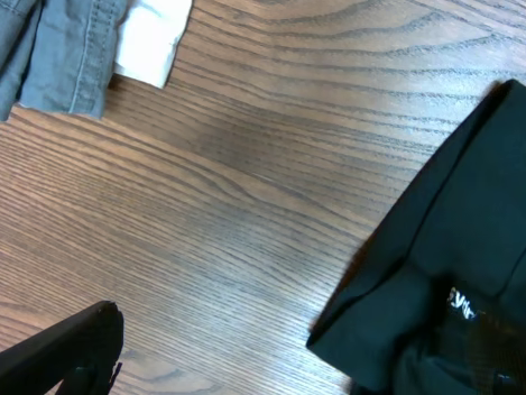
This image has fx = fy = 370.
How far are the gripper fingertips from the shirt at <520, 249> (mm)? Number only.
173

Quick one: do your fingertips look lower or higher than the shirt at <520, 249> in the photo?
lower

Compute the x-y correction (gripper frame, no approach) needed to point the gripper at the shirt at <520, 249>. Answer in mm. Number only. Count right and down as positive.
[130, 49]

